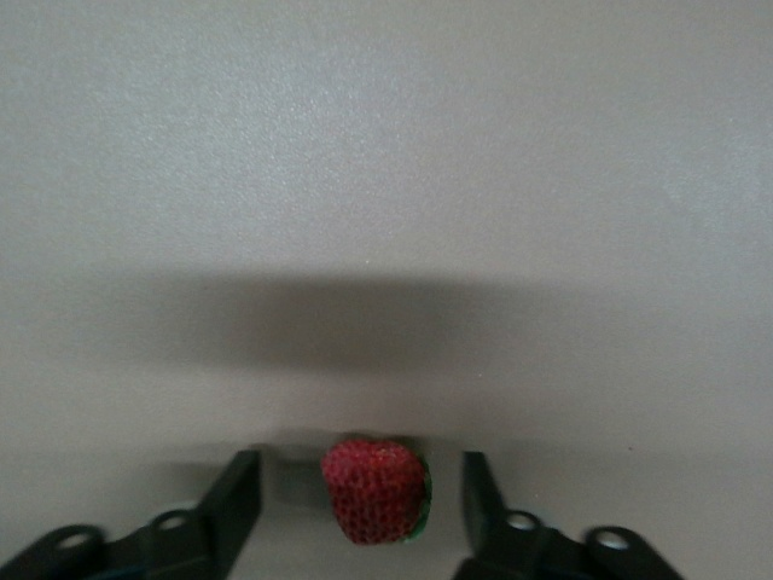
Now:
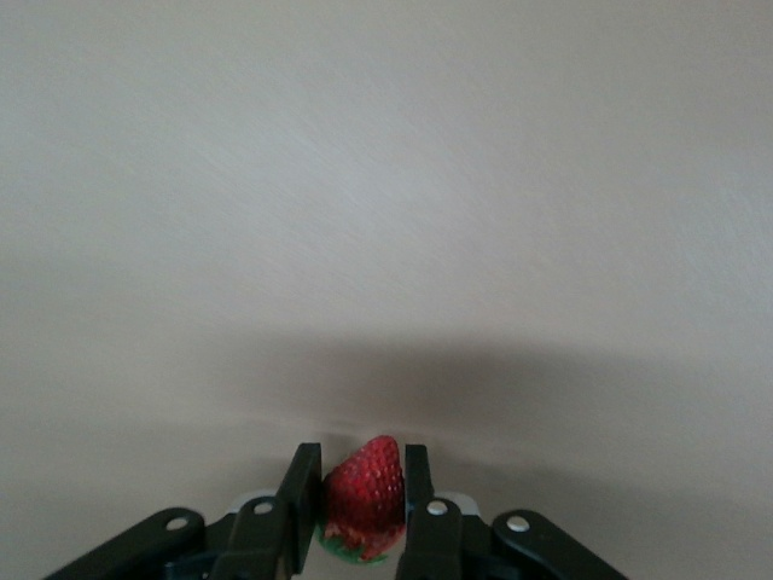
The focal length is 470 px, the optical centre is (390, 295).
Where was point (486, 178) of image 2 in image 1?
[634, 118]
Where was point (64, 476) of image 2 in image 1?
[163, 501]
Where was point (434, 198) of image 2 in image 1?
[579, 144]
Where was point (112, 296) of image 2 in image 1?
[203, 283]
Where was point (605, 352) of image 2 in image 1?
[747, 300]
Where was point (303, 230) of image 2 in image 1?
[435, 187]
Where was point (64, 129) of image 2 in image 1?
[114, 68]
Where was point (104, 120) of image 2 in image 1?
[169, 53]
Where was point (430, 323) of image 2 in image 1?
[576, 284]
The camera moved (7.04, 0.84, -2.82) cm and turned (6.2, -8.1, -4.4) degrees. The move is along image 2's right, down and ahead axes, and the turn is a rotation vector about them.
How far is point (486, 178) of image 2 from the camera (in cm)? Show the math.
Match in image 1: (634, 118)
Lens distortion: small
Corrected for the turn = (634, 118) rotated by (-6.2, 8.1, 4.4) degrees = (727, 184)
Disparity in x = 727 - 486 = 241 px
Pixels from centre = 727 - 390 = 337 px
Depth = (focal length * move right - pixels from centre * move ahead) / disparity = (470 * 7.04 - 337 * (-2.82)) / 241 = (3308.8 - (-950.34)) / 241 = 4259.14 / 241 = 17.7 cm
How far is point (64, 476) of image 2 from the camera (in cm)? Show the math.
Match in image 1: (163, 501)
Lens distortion: small
Corrected for the turn = (163, 501) rotated by (-6.2, 8.1, 4.4) degrees = (214, 534)
Disparity in x = 214 - 64 = 150 px
Pixels from centre = 214 - 390 = -176 px
Depth = (focal length * move right - pixels from centre * move ahead) / disparity = (470 * 7.04 - (-176) * (-2.82)) / 150 = (3308.8 - 496.32) / 150 = 2812.48 / 150 = 18.7 cm
